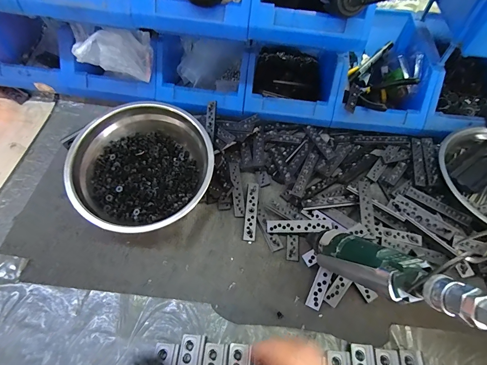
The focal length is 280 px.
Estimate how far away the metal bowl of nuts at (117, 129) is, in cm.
40.7
